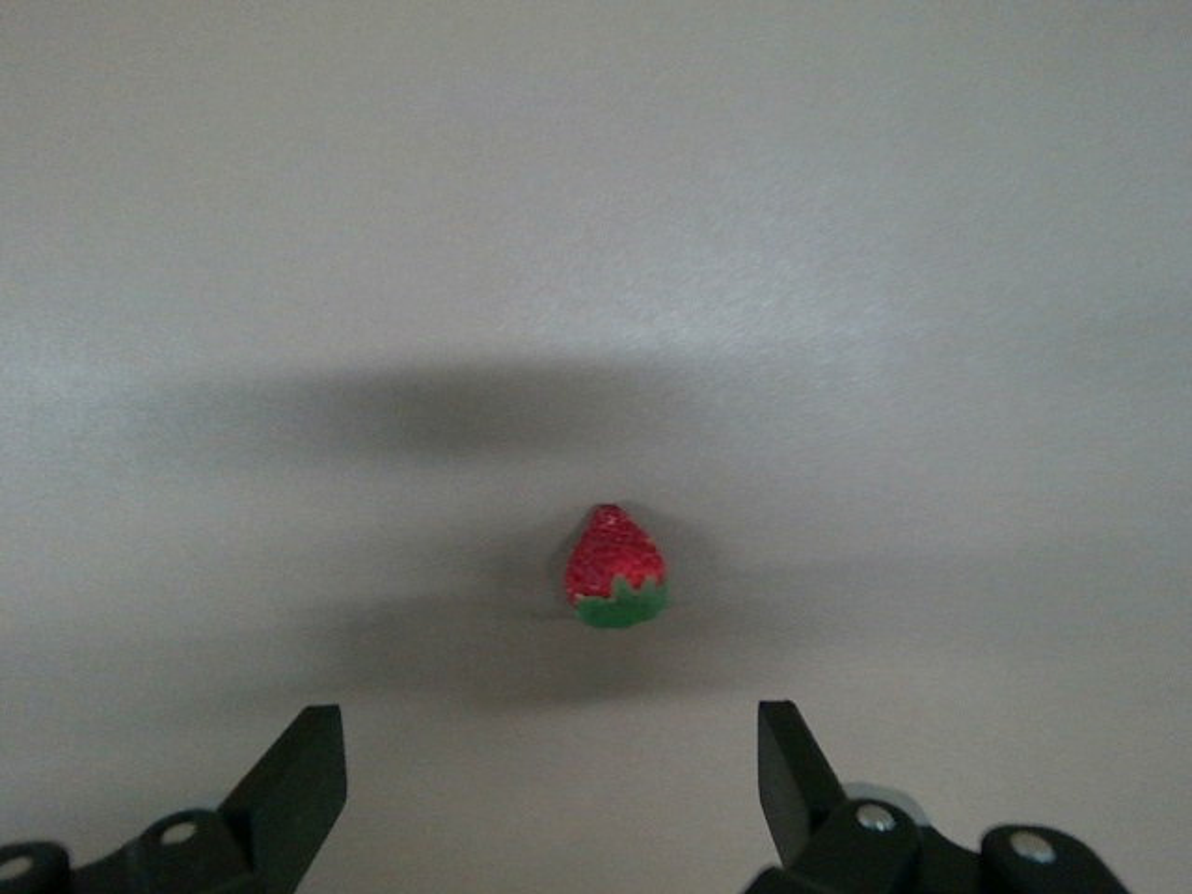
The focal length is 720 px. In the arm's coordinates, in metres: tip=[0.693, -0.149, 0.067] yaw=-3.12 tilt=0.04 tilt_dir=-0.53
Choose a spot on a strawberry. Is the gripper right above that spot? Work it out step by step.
Strawberry: pixel (615, 578)
Spot straight below the gripper: (574, 603)
Offset right in the image: about 0.014 m
Offset up in the image: about 0.016 m
Image right, in the arm's axes = (cos(yaw), sin(yaw)) = (cos(-3.12), sin(-3.12)) = (-1.000, -0.022)
Image up, in the arm's axes = (-sin(yaw), cos(yaw)) = (0.022, -1.000)
Move = offset right * image right + offset up * image up = 0.014 * (-1.000, -0.022) + 0.016 * (0.022, -1.000) = (-0.014, -0.016) m
Target = tip + move = (0.693, -0.149) + (-0.014, -0.016) = (0.679, -0.165) m
Distance to move = sqrt((-0.014)^2 + (-0.016)^2) = 0.021 m
Lined up (within 0.02 m)? 0.021 >= 0.02, so no
